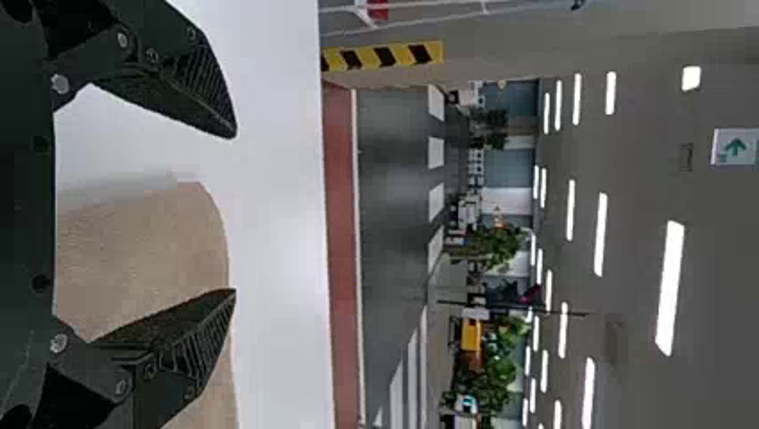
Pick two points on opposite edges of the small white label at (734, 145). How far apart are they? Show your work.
Actual size ≈ 22.5 cm
Opposite edges: (734, 129), (734, 165)
Size in the image = 165 - 129 = 36 px
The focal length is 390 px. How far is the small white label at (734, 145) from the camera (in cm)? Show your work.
Distance from the camera = focal length × actual size / size in the image = 390 × 22.5 / 36 = 243.8 cm
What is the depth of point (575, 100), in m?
7.881
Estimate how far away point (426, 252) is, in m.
6.691
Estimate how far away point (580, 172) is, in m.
7.408
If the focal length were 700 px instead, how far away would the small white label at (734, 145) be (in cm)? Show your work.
Distance from the camera = focal length × actual size / size in the image = 700 × 22.5 / 36 = 437.5 cm
